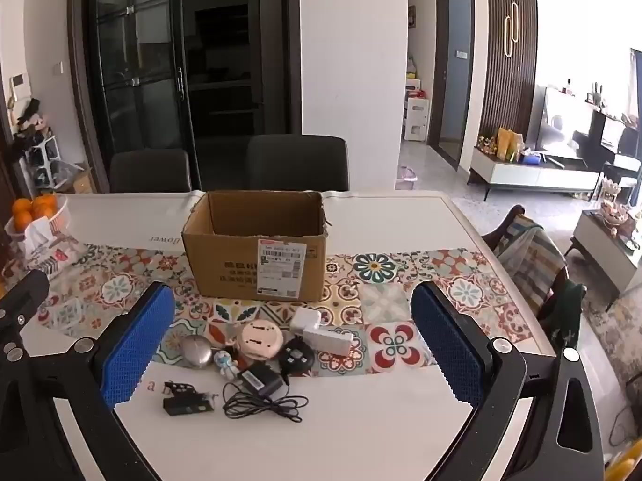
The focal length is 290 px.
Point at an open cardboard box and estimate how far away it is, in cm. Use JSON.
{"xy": [258, 254], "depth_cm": 45.3}
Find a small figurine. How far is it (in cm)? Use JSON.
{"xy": [226, 364], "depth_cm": 37.4}
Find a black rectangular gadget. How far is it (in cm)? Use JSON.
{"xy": [186, 406], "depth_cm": 30.2}
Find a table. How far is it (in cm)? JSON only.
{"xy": [382, 418], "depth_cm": 30.4}
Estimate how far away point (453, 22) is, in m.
2.694
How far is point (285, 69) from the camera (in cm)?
158.0
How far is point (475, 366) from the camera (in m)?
0.059
